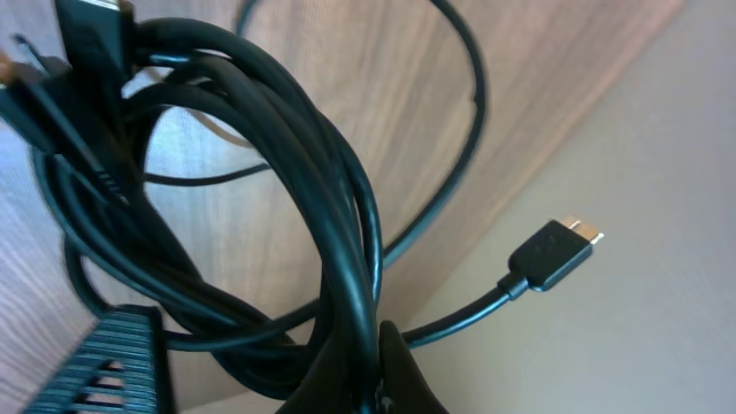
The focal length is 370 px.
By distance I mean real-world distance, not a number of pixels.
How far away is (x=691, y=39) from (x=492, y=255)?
13.56 inches

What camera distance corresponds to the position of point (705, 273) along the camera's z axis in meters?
0.327

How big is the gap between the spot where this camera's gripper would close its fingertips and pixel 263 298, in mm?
435

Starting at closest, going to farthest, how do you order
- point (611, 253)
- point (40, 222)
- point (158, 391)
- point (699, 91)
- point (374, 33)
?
point (158, 391) → point (374, 33) → point (40, 222) → point (699, 91) → point (611, 253)

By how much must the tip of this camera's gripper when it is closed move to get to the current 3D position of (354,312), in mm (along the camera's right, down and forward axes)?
(-2, -13, -21)

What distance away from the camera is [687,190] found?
333 millimetres

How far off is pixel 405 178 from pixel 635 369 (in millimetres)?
317

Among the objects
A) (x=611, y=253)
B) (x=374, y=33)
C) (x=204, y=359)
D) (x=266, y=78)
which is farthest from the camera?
(x=204, y=359)

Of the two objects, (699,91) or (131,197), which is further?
(699,91)

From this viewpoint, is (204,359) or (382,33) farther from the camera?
(204,359)

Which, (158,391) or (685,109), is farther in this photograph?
(685,109)

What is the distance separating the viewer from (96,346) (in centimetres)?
11.7

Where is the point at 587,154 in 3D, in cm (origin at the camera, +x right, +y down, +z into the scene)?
(24.4, -6.0, 41.5)

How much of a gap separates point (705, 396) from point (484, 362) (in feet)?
1.020

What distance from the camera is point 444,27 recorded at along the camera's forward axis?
0.261 meters

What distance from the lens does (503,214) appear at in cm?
53.9

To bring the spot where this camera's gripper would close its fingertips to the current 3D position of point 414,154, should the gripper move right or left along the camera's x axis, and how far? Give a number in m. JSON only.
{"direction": "right", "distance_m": 0.045}

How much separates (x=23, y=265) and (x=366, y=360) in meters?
0.365

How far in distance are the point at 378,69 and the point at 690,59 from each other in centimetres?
27.8

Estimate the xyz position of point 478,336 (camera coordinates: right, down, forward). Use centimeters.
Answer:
(18.3, 21.3, 61.8)

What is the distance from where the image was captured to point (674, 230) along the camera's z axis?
1.132 ft

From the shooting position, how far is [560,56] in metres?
0.324

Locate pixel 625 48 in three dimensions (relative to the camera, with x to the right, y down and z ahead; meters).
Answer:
(0.239, -0.148, 0.343)

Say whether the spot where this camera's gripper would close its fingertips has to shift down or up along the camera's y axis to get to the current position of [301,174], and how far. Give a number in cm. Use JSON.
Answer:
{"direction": "up", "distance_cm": 4.0}

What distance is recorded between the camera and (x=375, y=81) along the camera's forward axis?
277 mm

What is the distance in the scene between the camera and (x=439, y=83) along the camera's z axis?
0.302 meters

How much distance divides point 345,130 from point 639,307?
35.0 cm
